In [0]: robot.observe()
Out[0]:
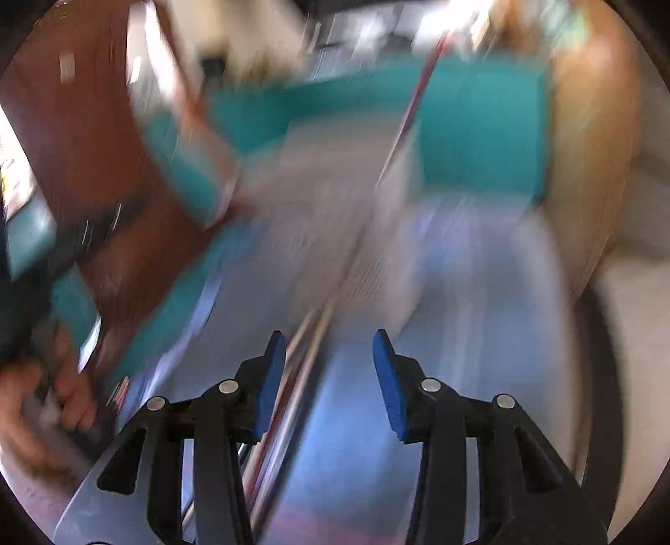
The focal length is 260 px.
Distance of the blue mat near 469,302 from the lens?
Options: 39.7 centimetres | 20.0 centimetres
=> 20.0 centimetres
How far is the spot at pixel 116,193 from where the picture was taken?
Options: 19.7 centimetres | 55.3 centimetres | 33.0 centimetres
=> 19.7 centimetres
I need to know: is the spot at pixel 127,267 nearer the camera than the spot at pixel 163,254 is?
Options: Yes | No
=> Yes
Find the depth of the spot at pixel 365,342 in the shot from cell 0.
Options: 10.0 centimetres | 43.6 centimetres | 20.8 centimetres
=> 20.8 centimetres
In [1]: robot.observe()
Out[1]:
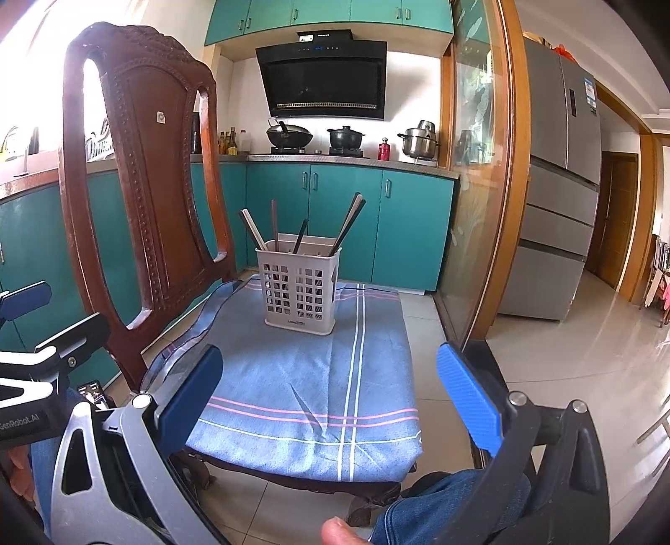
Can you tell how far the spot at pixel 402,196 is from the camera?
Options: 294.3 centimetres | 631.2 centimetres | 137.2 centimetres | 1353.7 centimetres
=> 137.2 centimetres
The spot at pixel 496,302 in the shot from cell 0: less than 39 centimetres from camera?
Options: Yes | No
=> Yes
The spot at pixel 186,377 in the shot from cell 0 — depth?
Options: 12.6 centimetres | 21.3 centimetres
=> 21.3 centimetres
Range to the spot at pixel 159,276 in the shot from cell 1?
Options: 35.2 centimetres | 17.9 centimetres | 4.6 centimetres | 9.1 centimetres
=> 35.2 centimetres
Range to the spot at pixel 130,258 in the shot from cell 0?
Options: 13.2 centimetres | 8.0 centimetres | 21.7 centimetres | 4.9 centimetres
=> 21.7 centimetres
